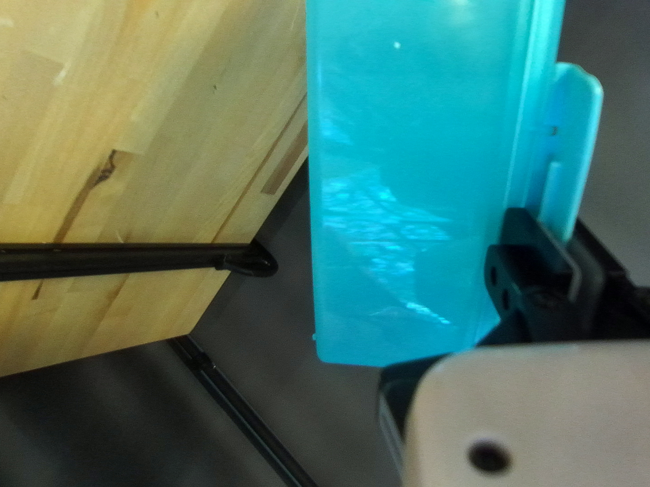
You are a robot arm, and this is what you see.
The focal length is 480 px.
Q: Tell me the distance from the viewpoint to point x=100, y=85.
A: About 325 mm.
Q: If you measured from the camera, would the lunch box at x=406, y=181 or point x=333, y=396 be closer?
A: The lunch box at x=406, y=181.
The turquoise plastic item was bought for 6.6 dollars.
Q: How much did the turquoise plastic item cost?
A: It cost 6.6 dollars.
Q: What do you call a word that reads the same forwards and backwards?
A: A word like that is called a palindrome.
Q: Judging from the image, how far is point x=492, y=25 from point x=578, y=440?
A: About 105 mm.
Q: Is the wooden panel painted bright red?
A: No, it's a pale natural wood colour.
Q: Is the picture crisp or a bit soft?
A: A bit soft and blurry.
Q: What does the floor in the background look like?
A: It is a plain, dark grey floor.
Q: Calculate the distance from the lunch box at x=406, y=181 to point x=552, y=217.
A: About 44 mm.
